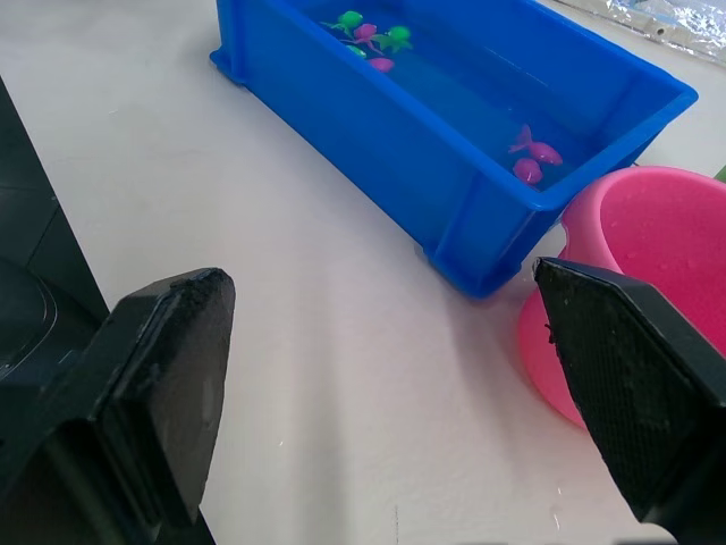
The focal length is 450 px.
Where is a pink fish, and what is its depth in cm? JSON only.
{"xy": [528, 170], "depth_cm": 30.0}
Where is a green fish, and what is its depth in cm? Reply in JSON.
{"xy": [397, 36], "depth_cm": 36.6}
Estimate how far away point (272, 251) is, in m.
0.25
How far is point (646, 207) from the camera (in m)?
0.21
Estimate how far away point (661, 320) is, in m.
0.06
